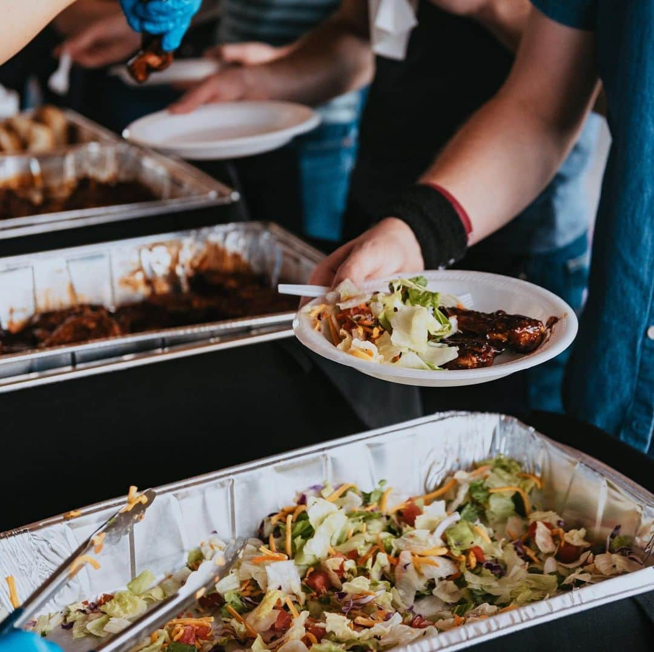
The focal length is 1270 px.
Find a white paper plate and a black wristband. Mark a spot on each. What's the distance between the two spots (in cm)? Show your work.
White paper plate: pixel (483, 301), depth ~ 113.6 cm
Black wristband: pixel (432, 225), depth ~ 120.9 cm
Difference in the image plane ~ 8.4 cm
Depth difference = 120.9 - 113.6 = 7.3 cm
Straight-line distance = sqrt(difference in the image plane**2 + depth difference**2) = sqrt(8.4**2 + 7.3**2) = 11.1 cm
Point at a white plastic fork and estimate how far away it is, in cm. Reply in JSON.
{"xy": [324, 291], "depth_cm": 113.2}
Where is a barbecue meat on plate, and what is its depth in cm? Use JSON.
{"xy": [501, 328], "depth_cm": 105.4}
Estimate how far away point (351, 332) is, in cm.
105.3
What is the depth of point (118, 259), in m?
1.492
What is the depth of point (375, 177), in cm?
173.8
